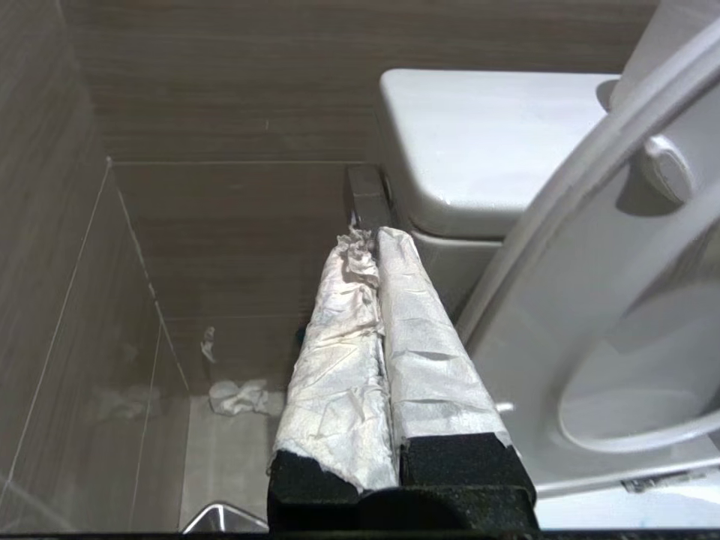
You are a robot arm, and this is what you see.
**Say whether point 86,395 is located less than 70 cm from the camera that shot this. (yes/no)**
yes

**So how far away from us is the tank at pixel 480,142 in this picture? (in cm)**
35.1 cm

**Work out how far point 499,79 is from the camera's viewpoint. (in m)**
0.429 m

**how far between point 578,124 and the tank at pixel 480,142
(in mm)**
87 mm

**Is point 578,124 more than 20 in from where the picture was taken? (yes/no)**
no

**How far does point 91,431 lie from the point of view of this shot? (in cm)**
46.0 cm

